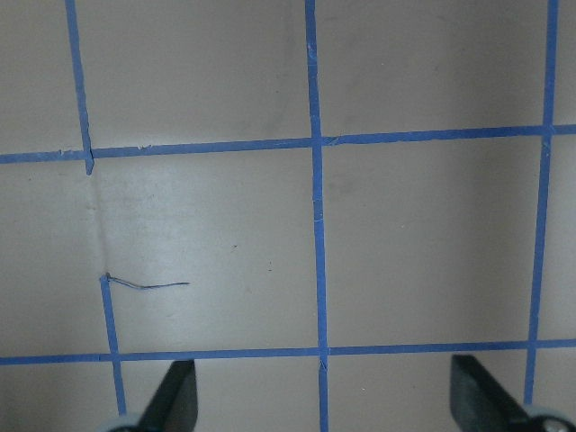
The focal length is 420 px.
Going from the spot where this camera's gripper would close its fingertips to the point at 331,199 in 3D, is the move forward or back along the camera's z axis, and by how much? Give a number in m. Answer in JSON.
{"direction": "forward", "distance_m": 0.291}

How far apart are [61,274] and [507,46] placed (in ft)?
1.759

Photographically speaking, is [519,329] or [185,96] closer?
[185,96]

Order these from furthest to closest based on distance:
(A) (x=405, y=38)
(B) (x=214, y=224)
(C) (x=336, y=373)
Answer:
(C) (x=336, y=373), (B) (x=214, y=224), (A) (x=405, y=38)

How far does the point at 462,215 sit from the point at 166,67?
34.7 centimetres

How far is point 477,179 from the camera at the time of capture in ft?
1.451

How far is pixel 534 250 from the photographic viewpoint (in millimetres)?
455

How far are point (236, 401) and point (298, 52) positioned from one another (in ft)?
1.323

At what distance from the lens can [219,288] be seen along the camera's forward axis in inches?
18.72

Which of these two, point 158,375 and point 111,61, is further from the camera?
point 158,375

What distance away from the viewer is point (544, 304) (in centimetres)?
46.6

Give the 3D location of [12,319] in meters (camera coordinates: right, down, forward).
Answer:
(-0.327, 0.122, 0.491)

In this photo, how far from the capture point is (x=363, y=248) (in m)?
0.461

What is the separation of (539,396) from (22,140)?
0.652 m

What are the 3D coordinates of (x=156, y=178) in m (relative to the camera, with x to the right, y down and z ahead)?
(-0.145, -0.040, 0.453)

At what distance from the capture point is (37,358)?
19.65 inches

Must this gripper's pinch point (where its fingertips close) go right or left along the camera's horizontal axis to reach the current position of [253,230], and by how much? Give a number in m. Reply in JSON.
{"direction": "left", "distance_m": 0.052}

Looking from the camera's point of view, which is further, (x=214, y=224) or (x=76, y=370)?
(x=76, y=370)

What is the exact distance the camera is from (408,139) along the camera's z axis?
1.433 feet

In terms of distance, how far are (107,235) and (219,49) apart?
0.236 m

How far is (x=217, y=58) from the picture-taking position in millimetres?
427

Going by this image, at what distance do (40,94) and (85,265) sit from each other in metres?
0.190

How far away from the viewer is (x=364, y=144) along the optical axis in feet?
1.441

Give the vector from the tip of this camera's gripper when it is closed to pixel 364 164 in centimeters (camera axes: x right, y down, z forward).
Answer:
(6.8, -11.2, 28.3)

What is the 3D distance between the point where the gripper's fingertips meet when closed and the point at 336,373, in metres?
0.357

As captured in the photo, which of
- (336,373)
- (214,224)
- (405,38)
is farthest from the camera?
(336,373)

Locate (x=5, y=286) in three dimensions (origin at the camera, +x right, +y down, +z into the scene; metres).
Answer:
(-0.330, 0.082, 0.483)
